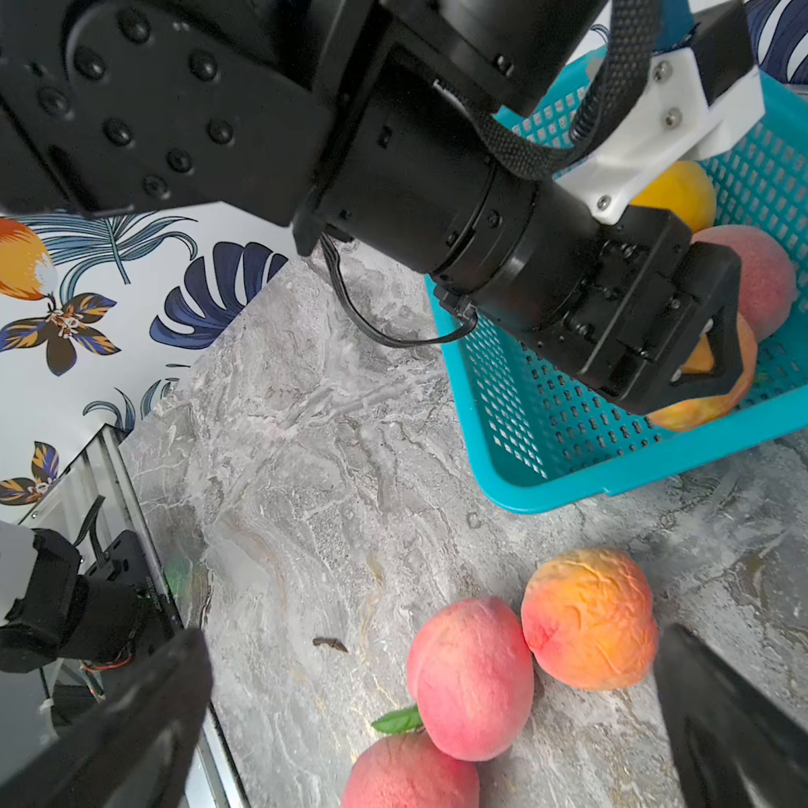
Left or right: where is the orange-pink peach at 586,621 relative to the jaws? right
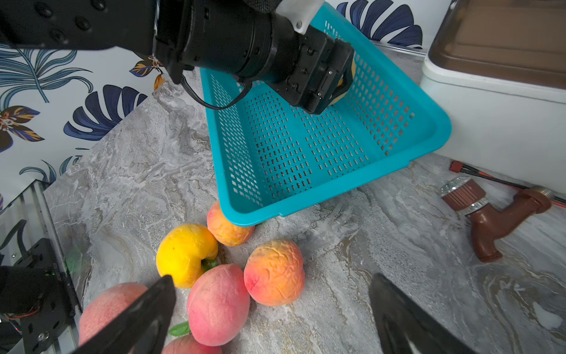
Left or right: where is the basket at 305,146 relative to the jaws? right
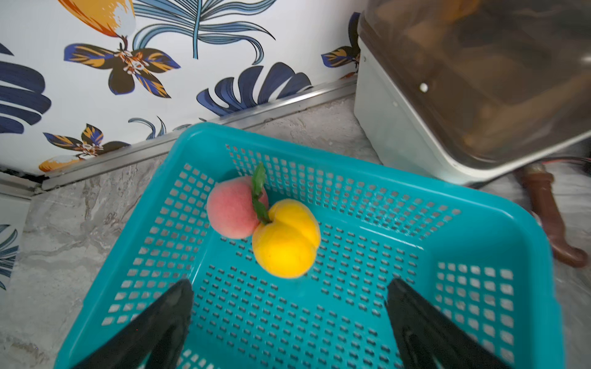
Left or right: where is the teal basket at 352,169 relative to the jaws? right
